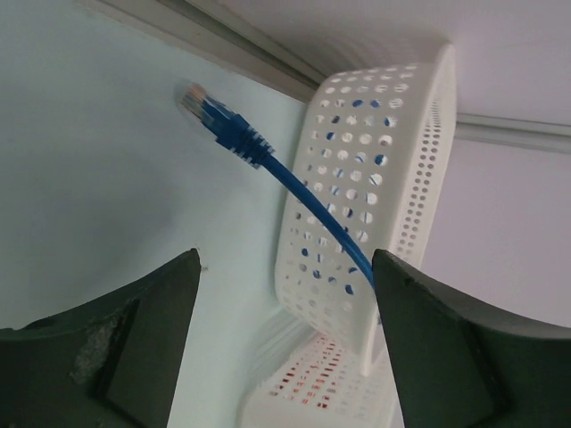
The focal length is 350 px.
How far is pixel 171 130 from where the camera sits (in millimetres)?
141

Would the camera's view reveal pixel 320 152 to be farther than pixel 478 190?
No

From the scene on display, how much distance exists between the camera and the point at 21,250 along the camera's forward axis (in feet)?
0.335

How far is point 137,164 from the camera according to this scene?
0.131 meters

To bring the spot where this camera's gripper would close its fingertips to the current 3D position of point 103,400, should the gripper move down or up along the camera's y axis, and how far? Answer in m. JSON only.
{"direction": "down", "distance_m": 0.023}

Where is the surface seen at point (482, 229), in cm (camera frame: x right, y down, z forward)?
(27.2, 1.8, 48.6)

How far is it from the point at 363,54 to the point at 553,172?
33.8cm

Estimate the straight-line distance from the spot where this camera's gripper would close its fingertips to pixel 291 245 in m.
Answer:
0.091

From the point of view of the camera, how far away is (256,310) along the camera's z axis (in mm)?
253

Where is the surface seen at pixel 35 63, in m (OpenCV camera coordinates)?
(-0.069, -0.041, 0.093)

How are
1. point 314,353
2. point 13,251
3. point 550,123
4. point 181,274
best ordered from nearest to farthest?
1. point 13,251
2. point 181,274
3. point 314,353
4. point 550,123

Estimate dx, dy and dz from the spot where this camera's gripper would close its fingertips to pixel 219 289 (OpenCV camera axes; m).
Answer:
(-0.038, 0.024, 0.053)

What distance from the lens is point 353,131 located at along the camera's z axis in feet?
0.695

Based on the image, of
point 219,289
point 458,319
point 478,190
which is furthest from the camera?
point 478,190

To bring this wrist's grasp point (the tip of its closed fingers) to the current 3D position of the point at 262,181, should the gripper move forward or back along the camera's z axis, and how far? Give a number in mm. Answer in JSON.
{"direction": "forward", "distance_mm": 65}

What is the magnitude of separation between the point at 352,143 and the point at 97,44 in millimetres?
143

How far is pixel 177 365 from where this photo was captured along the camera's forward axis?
0.125 m

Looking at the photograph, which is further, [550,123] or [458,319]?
[550,123]

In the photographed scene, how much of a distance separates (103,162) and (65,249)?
3.1 cm

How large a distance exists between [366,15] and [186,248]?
0.533 feet

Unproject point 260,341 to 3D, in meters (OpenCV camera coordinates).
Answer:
(-0.022, 0.097, 0.272)

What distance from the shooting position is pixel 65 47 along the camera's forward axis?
0.099 meters

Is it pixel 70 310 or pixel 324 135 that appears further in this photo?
pixel 324 135

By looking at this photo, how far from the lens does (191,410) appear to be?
0.682 ft

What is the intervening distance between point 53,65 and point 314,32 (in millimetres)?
179

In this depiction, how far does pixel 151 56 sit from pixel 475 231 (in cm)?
48.8

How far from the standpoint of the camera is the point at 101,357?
75mm
